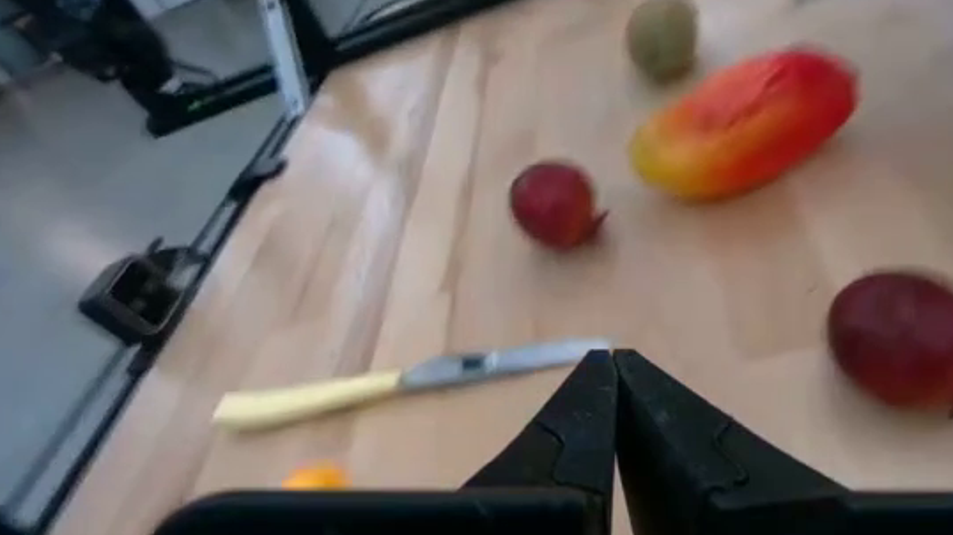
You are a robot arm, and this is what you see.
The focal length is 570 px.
Question: 0.04 m: is the red-orange-yellow oblong fruit wider than that?
Answer: Yes

Question: The red-orange-yellow oblong fruit — depth (metres)?
Answer: It's roughly 0.283 m from the lens.

Question: What's the real length of the red-orange-yellow oblong fruit, longest dimension (metres)?
Answer: 0.113 m.

